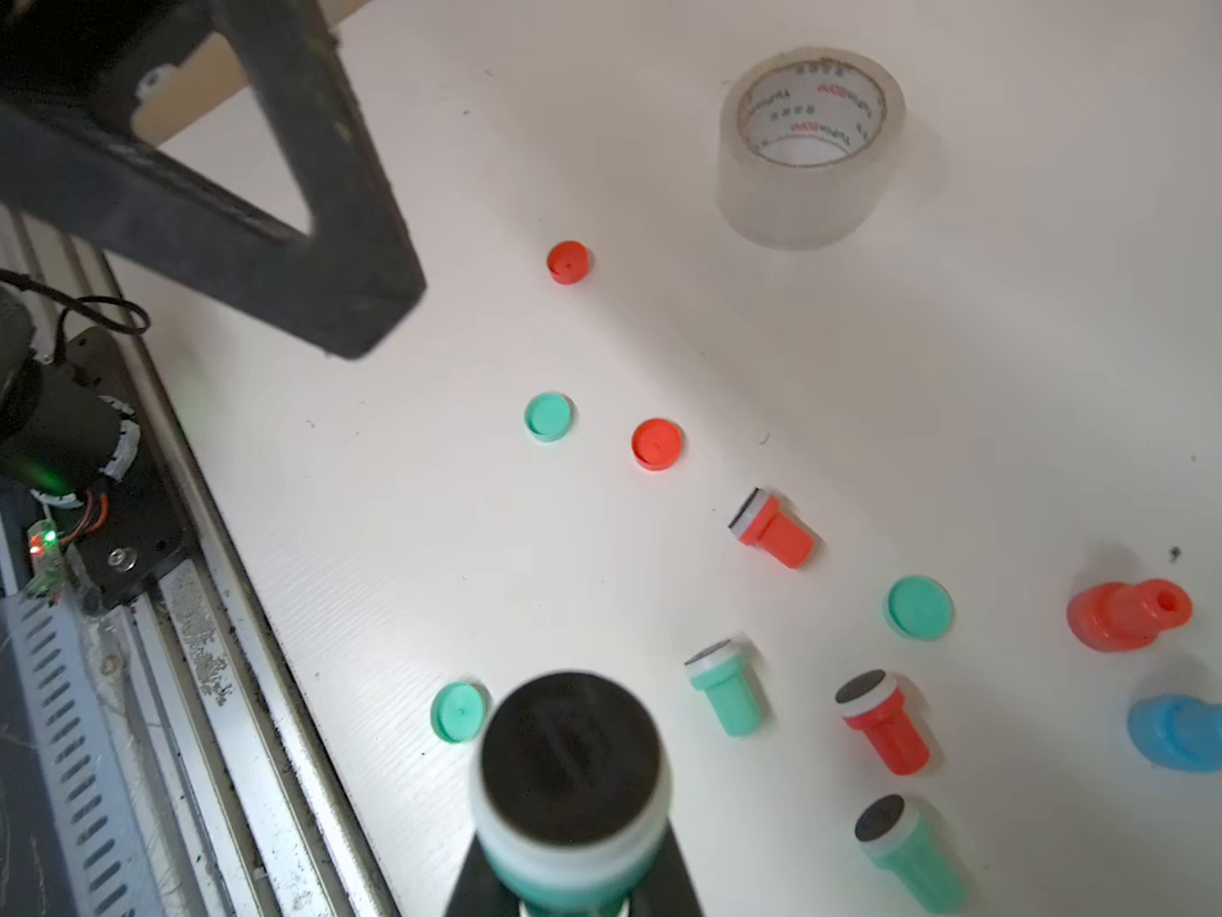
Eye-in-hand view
Input: Ignore everything else; how wide is the tape roll (mm)? Reply in plain English.
Output: I'd put it at 95 mm.
Input: Need the closer of the tape roll and the green cap near <920, 602> to the camera. Reply in plain English.
Output: The green cap is closest.
Input: What's the actual width across the green cap near <920, 602> (mm)? Reply in plain English.
Output: About 30 mm across.
